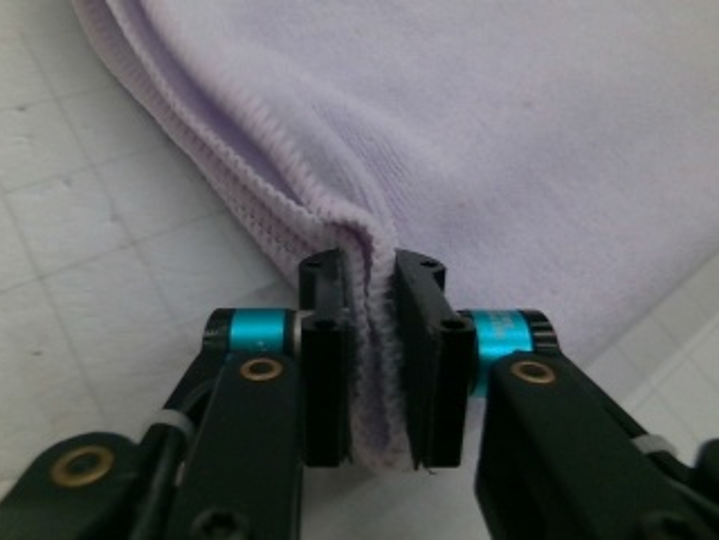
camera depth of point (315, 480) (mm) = 96
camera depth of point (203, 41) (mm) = 108
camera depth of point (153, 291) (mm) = 104
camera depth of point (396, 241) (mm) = 113
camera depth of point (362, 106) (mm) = 138
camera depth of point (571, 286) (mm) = 131
